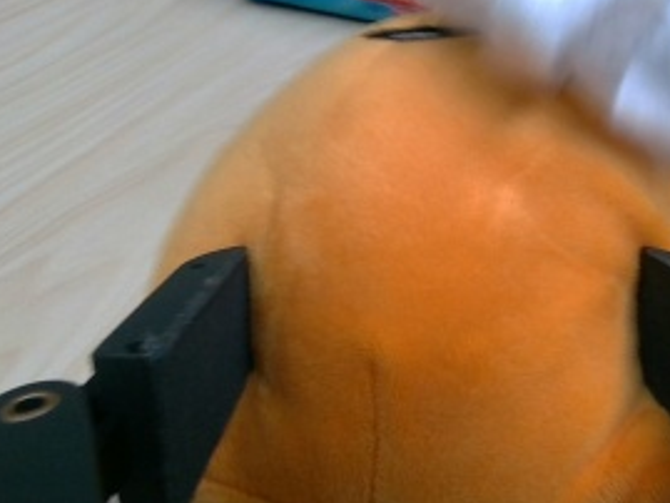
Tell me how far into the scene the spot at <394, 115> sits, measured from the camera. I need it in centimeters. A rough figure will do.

9

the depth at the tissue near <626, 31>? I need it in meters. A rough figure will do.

0.09

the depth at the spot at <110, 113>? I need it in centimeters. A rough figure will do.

25

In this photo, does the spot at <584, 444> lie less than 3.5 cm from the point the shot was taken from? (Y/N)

N

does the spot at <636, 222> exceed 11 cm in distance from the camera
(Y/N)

N

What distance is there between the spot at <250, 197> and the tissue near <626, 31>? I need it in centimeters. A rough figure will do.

8

